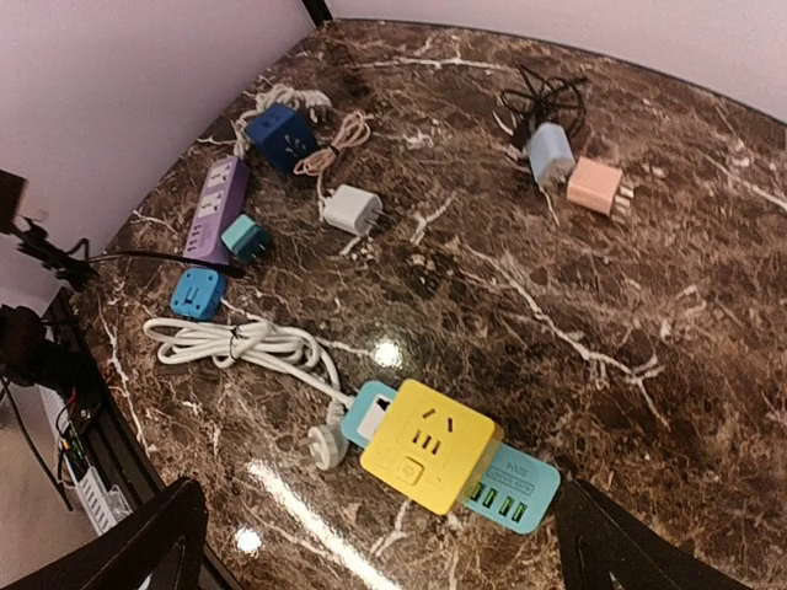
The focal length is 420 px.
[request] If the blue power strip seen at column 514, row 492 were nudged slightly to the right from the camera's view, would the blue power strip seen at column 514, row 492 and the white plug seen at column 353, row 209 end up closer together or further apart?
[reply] further apart
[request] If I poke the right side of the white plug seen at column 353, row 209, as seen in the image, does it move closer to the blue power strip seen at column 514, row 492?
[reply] no
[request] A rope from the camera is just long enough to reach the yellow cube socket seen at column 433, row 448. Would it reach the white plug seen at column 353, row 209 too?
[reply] no
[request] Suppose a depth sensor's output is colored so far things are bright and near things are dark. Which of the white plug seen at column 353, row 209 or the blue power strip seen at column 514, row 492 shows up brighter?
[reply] the white plug
